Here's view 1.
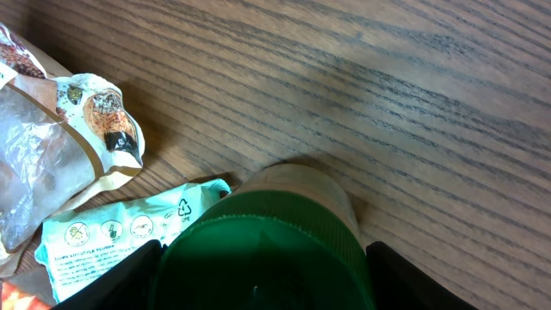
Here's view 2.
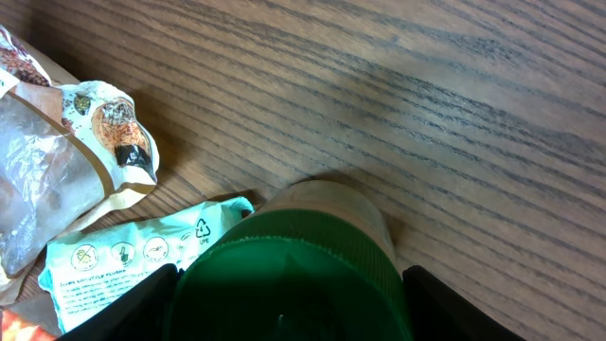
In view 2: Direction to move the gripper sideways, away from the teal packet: right.
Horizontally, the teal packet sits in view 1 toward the left.
